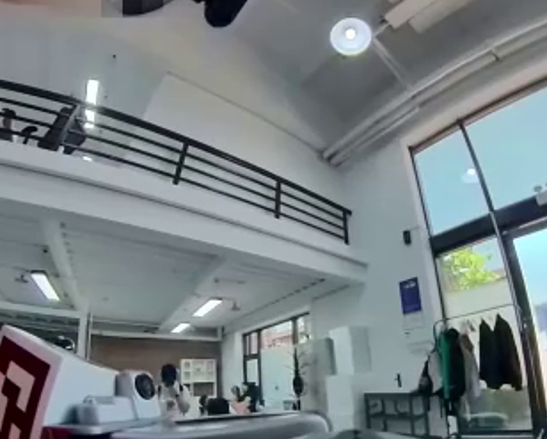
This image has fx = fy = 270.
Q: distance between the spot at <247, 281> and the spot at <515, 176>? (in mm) Taking depth into account, the spot at <247, 281> and the spot at <515, 176> are 4137 mm apart.
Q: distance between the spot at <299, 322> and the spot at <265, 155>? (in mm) Taking depth into account, the spot at <299, 322> and the spot at <265, 155> are 3106 mm apart.
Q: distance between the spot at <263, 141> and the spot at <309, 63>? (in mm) Taking depth into account, the spot at <263, 141> and the spot at <309, 63> are 1583 mm apart.
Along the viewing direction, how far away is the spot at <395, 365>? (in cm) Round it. The estimated depth of the spot at <395, 365> from the camera is 272 cm.
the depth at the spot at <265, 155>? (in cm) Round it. The distance between the lens and the spot at <265, 155> is 414 cm.
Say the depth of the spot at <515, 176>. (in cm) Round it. From the viewpoint of this photo, the spot at <515, 176> is 247 cm away.
